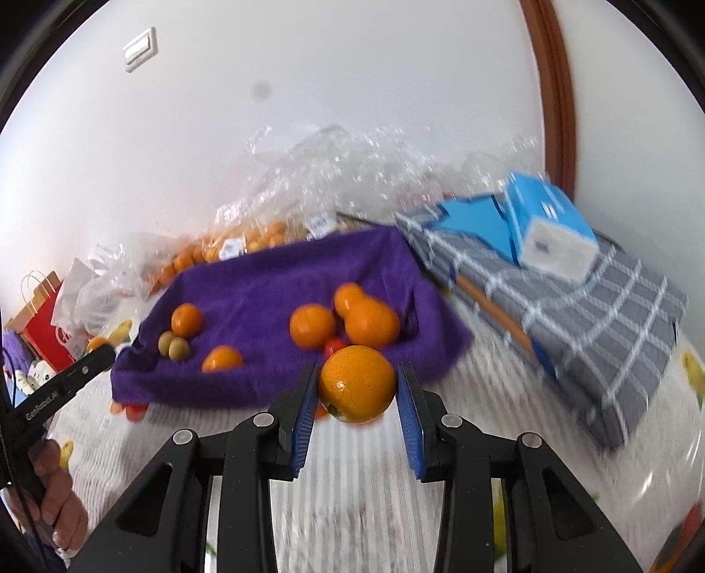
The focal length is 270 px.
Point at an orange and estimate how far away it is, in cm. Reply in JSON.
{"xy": [356, 382], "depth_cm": 10.3}
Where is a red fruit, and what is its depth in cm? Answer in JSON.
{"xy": [135, 412], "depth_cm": 20.3}
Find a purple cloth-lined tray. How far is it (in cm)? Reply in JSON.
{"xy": [248, 297], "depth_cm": 32.3}
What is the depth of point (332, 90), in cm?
36.6
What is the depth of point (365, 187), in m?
0.419
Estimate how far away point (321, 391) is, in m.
0.108
